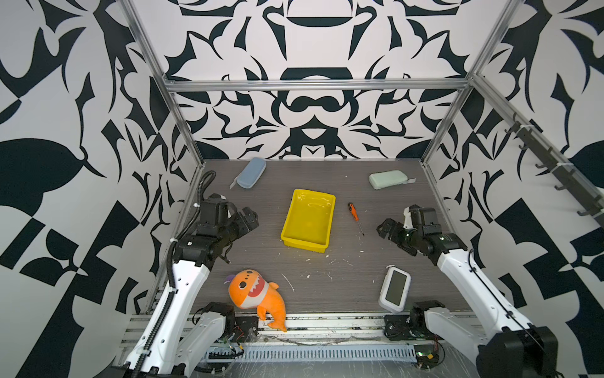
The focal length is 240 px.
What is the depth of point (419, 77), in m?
0.955
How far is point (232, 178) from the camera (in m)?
1.121
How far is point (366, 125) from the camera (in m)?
1.136
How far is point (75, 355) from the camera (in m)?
0.575
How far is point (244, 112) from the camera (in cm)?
106.9
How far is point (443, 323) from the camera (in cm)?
58.1
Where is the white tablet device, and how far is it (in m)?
(396, 283), 0.803 m
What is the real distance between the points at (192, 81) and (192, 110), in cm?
13.3
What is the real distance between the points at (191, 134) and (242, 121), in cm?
26.5
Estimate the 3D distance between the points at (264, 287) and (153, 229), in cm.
49.2
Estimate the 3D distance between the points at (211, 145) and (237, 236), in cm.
69.5
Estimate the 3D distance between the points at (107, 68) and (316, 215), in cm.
86.2
